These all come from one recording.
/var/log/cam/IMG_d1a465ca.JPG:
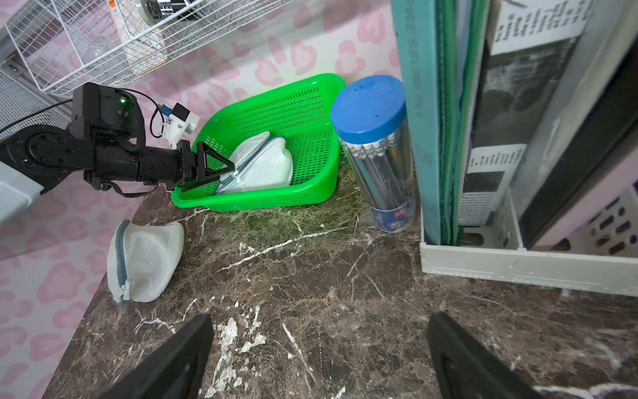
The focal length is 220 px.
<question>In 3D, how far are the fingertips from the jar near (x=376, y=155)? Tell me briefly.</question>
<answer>Close to 0.15 m.</answer>
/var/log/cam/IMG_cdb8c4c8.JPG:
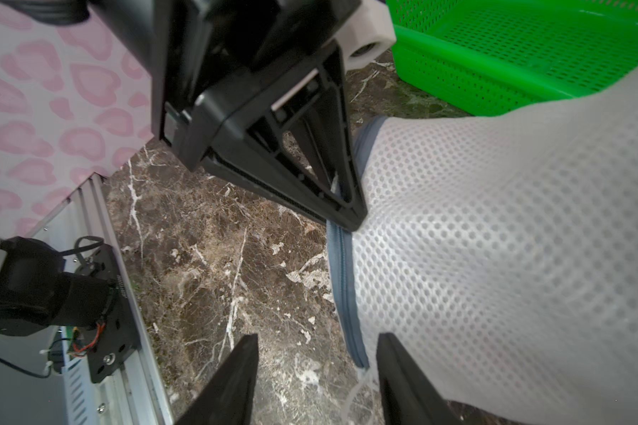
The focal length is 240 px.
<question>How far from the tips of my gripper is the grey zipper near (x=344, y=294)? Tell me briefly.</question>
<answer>The fingertips are 0.04 m from the grey zipper near (x=344, y=294).</answer>
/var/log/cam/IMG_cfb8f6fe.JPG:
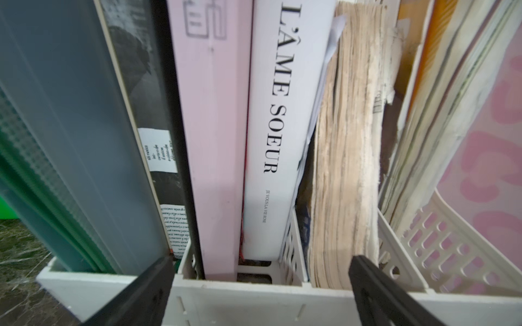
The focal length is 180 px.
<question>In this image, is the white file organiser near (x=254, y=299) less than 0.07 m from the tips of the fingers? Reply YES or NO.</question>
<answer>YES</answer>
